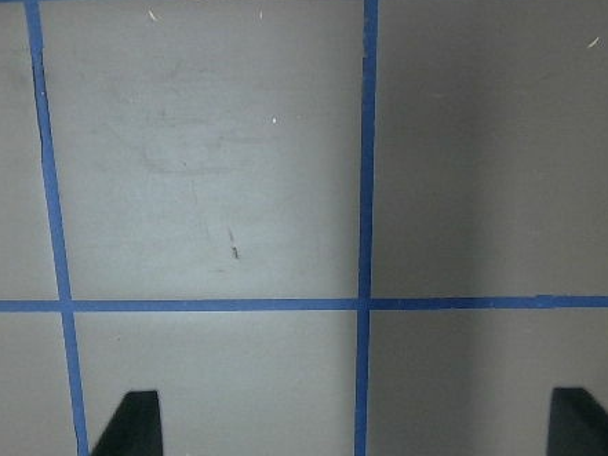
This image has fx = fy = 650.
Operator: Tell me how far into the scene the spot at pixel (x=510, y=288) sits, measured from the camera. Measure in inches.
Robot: 20.2 in
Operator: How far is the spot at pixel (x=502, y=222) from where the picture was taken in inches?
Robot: 19.6 in
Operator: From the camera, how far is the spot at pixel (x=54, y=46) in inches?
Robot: 18.3 in
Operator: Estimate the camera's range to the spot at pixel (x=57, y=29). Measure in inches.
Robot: 18.2 in
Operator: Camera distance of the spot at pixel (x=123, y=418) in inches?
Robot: 5.0 in
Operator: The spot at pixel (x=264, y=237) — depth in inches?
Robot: 19.8 in
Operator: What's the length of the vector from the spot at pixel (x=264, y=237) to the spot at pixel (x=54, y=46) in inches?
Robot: 8.1 in
